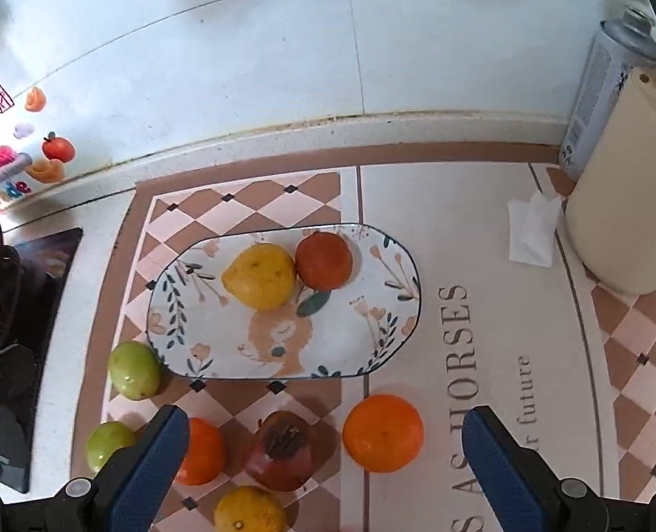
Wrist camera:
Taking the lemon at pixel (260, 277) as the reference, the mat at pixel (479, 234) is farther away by 6 centimeters.
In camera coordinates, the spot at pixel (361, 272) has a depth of 38 centimeters.
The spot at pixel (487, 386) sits 31 centimeters from the camera.
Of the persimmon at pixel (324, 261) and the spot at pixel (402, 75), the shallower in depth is the persimmon at pixel (324, 261).
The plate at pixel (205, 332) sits 37 centimeters from the camera.
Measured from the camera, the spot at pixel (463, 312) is 35 centimeters away.
